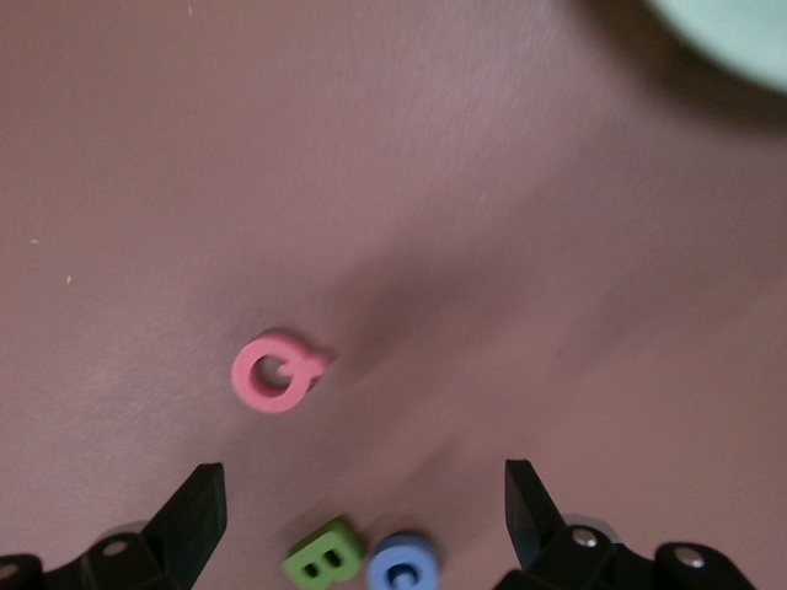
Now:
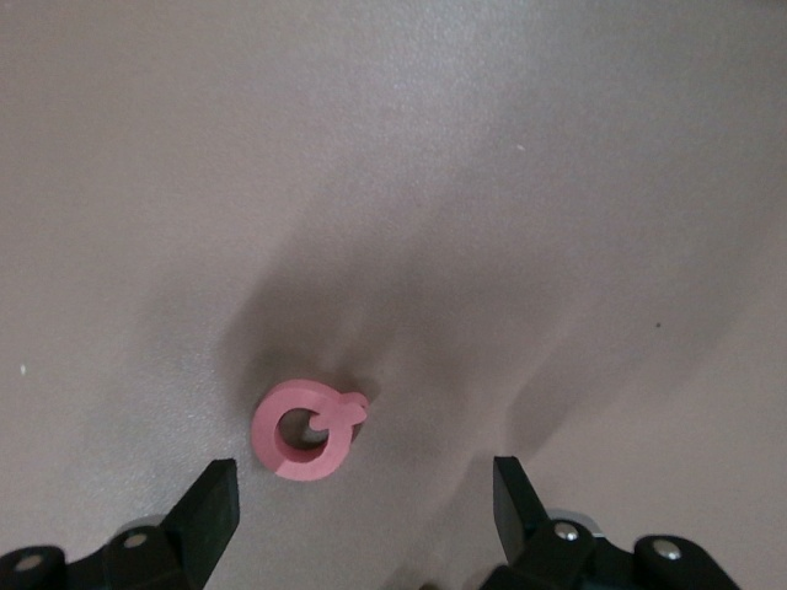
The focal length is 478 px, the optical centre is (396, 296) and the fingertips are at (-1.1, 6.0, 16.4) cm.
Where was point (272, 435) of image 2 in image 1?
[247, 372]
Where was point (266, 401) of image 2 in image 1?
[248, 346]
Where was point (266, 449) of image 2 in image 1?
[240, 381]
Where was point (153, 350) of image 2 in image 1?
[171, 287]
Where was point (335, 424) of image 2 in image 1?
[298, 374]
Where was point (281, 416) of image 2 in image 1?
[258, 358]
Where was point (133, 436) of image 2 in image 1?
[139, 349]
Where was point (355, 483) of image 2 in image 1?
[304, 423]
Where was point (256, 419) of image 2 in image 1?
[238, 358]
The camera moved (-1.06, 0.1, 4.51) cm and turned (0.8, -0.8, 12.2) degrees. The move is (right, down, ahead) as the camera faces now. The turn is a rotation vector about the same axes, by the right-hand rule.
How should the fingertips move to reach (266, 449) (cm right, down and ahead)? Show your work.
Same point in image 1: (240, 381)
Lens distortion: small
Without the rotation = (240, 381) rotated by (-0.8, 0.8, -12.2) degrees = (269, 418)
Parallax in y = 418 - 449 = -31 px
Pixels from centre = 418 - 296 = 122 px
Depth = (focal length * move down - pixels from centre * move ahead) / parallax = (478 * 0.1 - 122 * 4.51) / (-31) = (47.8 - 550.22) / (-31) = -502.42 / (-31) = 16.2 cm
Right of the camera = (x - centre x) * depth / focal length = (266 - 396) * 16.2 / 478 = -4.4 cm
Down from the camera = (y - centre y) * depth / focal length = (449 - 296) * 16.2 / 478 = 5.2 cm
From the fingertips = (right, down, depth) - fingertips = (-4.4, 5.2, 16.2) - (-1.1, 6.0, 16.4) = (-3.3, -0.8, -0.2) cm
Is that point where the fingertips would close? maybe
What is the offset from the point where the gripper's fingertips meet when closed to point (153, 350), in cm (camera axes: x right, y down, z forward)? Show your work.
Same point in image 1: (171, 287)
Lens distortion: small
Without the rotation = (171, 287) rotated by (-0.8, 0.8, -12.2) degrees = (183, 340)
Parallax in x = 183 - 153 = 30 px
Pixels from centre = 183 - 396 = -213 px
Depth = (focal length * move right - pixels from centre * move ahead) / parallax = (478 * (-1.06) - (-213) * 4.51) / 30 = (-506.68 - (-960.63)) / 30 = 453.95 / 30 = 15.1 cm
Right of the camera = (x - centre x) * depth / focal length = (153 - 396) * 15.1 / 478 = -7.7 cm
Down from the camera = (y - centre y) * depth / focal length = (350 - 296) * 15.1 / 478 = 1.7 cm
From the fingertips = (right, down, depth) - fingertips = (-7.7, 1.7, 15.1) - (-1.1, 6.0, 16.4) = (-6.6, -4.3, -1.3) cm
Is that point where the fingertips would close? no
